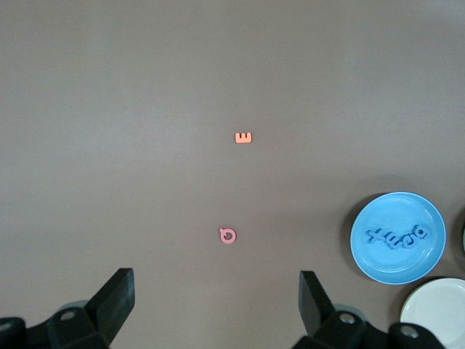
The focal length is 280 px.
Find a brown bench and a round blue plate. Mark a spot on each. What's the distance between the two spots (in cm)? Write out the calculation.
Brown bench: at (145, 87), depth: about 58.7 cm
Round blue plate: at (362, 251), depth: about 60.3 cm
Difference across the image: about 57.8 cm
Depth difference = 60.3 - 58.7 = 1.6 cm
Distance = sqrt(difference across the image^2 + depth difference^2) = sqrt(57.8^2 + 1.6^2) = 57.8 cm
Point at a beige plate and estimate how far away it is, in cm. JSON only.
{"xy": [437, 308], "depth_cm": 61.1}
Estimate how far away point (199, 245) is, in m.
0.616
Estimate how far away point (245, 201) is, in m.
0.606
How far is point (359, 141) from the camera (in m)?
0.591
